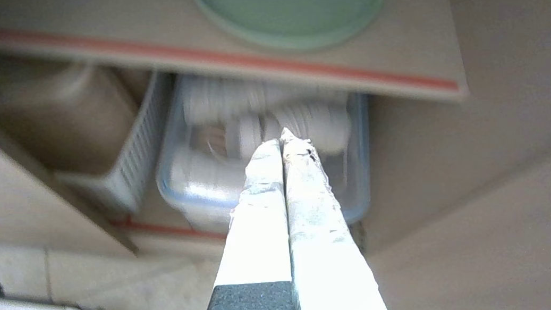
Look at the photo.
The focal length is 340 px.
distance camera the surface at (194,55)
329 millimetres
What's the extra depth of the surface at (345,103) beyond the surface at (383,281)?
101 millimetres
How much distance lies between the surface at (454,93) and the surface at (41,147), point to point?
536 millimetres
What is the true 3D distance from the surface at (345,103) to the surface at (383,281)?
289 millimetres
